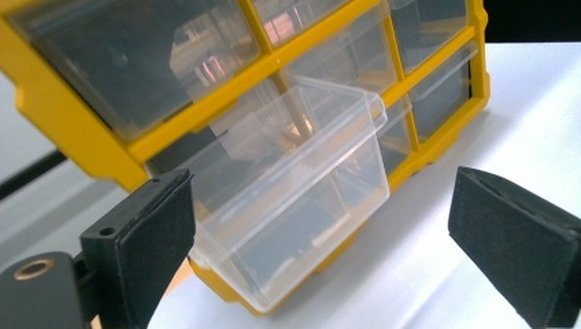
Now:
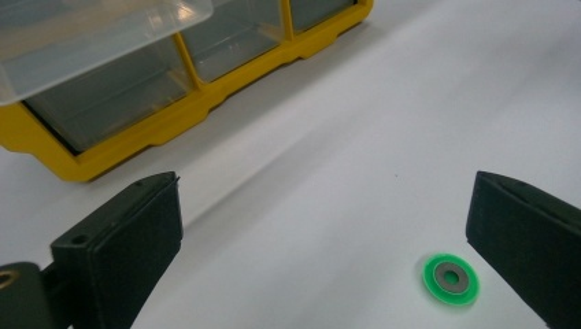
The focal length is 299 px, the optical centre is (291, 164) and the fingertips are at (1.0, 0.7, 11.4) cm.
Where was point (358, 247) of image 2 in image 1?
out of view
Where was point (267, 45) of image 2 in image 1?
[397, 160]
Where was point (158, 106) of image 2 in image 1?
[315, 236]
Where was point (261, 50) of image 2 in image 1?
[392, 166]
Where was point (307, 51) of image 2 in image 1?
[435, 156]
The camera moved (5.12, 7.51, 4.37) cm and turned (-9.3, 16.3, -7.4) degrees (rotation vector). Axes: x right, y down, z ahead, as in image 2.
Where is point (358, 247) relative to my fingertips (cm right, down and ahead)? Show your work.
Match in image 1: out of view, so can't triangulate
Depth ≈ 19.0 cm
Right of the camera = (x - centre x) * depth / focal length = (358 - 291) * 19.0 / 299 = 4.3 cm
Down from the camera = (y - centre y) * depth / focal length = (247 - 164) * 19.0 / 299 = 5.3 cm
From the fingertips = (right, down, depth) - fingertips = (4.3, 5.3, 19.0) - (1.0, 0.7, 11.4) = (3.3, 4.6, 7.6) cm
Between the fingers? no
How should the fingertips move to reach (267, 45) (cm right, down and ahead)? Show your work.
Match in image 1: (397, 160)
Lens distortion: small
Corrected for the turn = (397, 160) rotated by (9.3, -16.3, 7.4) degrees = (311, 120)
Disparity in y = 120 - 45 = 75 px
Pixels from centre = 120 - 164 = -44 px
Depth = (focal length * move down - pixels from centre * move ahead) / disparity = (299 * 7.51 - (-44) * 4.37) / 75 = (2245.49 - (-192.28)) / 75 = 2437.77 / 75 = 32.5 cm
Right of the camera = (x - centre x) * depth / focal length = (267 - 291) * 32.5 / 299 = -2.6 cm
Down from the camera = (y - centre y) * depth / focal length = (45 - 164) * 32.5 / 299 = -12.9 cm
From the fingertips = (right, down, depth) - fingertips = (-2.6, -12.9, 32.5) - (1.0, 0.7, 11.4) = (-3.6, -13.6, 21.1) cm
Between the fingers? no
